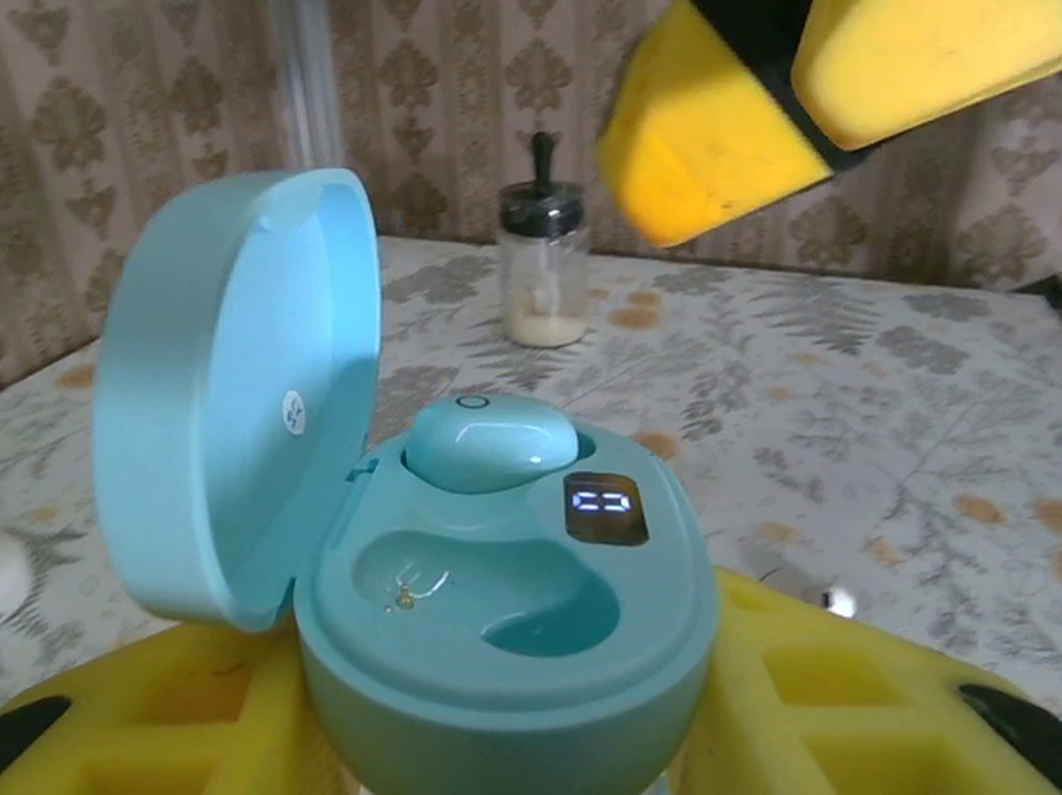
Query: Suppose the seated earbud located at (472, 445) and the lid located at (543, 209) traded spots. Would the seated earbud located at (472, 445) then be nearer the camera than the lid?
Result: no
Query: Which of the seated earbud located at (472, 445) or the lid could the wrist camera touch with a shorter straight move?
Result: the seated earbud
